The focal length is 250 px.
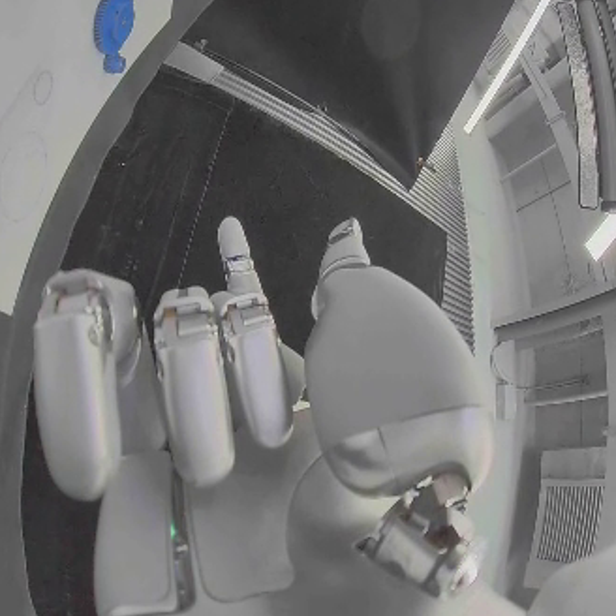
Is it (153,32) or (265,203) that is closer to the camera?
(153,32)

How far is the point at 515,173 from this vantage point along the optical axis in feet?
6.99

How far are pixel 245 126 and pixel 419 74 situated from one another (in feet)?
2.59

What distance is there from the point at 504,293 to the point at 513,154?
4.895 feet

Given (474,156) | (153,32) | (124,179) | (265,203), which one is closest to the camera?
(153,32)

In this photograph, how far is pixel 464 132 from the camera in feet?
6.35

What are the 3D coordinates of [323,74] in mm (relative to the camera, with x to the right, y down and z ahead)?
(64, -766, 858)

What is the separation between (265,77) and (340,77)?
31.7cm

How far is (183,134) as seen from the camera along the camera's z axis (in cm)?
69.5

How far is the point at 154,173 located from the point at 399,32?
102.2 cm

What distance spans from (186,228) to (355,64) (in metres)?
0.84

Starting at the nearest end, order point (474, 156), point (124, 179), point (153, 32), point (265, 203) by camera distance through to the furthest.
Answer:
point (153, 32)
point (124, 179)
point (265, 203)
point (474, 156)

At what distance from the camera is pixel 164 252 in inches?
27.63

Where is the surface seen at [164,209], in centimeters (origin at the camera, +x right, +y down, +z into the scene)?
(-45.2, -23.4, 69.4)

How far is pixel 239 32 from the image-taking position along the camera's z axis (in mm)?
707

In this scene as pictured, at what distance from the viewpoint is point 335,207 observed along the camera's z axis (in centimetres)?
96.3

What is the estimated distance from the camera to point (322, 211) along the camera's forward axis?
0.94 meters

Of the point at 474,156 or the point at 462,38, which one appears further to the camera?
the point at 474,156

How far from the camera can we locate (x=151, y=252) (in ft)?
2.24

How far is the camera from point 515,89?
1913 millimetres

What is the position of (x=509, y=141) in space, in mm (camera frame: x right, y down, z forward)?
(2412, -1487, 2147)

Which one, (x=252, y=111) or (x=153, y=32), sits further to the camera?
(x=252, y=111)

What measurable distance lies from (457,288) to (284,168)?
50.37 inches
